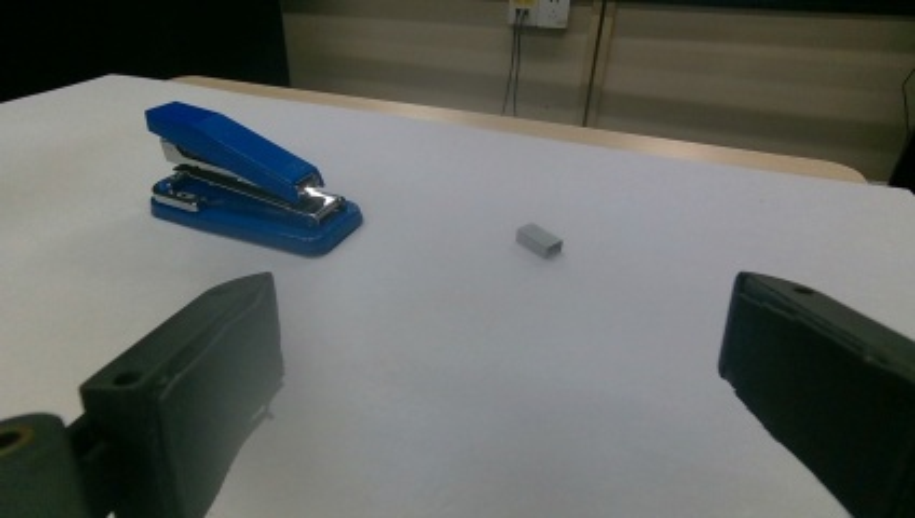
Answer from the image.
width across the blue stapler ... 2.3 inches
the blue stapler depth from viewpoint ... 10.7 inches
